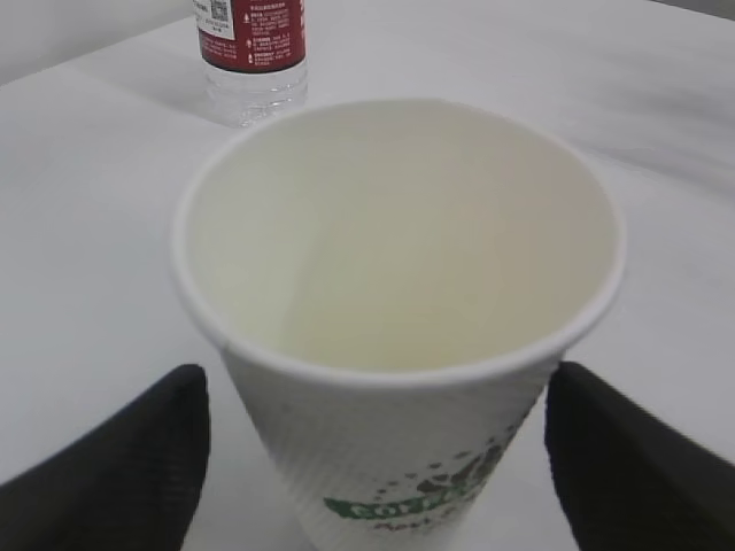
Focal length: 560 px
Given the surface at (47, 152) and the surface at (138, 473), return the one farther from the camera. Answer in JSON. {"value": "surface at (47, 152)"}
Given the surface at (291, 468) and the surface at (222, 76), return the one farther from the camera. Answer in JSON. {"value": "surface at (222, 76)"}
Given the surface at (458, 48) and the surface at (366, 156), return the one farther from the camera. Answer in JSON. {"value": "surface at (458, 48)"}
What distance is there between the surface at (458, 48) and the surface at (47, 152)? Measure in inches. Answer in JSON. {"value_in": 13.0}
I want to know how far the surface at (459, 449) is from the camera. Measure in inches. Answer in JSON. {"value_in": 4.3}
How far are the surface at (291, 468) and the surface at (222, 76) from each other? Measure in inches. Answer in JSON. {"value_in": 11.6}
